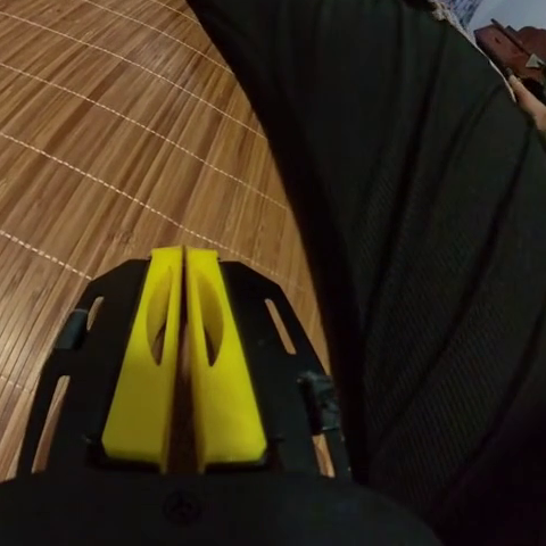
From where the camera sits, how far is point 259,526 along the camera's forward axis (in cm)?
4.7

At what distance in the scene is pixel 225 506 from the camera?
0.048 m

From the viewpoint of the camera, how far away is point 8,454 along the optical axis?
0.114 metres

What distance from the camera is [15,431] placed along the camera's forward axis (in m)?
0.121

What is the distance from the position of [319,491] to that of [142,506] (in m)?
0.032

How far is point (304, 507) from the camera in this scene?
0.166 feet

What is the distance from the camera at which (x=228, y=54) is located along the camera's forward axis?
35.3cm

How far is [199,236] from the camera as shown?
0.781 ft

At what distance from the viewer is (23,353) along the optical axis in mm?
138

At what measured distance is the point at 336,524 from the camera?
4.9cm

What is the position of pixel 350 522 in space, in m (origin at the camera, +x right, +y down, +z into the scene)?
(0.017, 0.045, 0.050)

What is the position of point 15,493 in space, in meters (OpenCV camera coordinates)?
(-0.043, 0.042, 0.037)

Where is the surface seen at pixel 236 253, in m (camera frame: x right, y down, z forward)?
(-0.029, -0.016, 0.254)
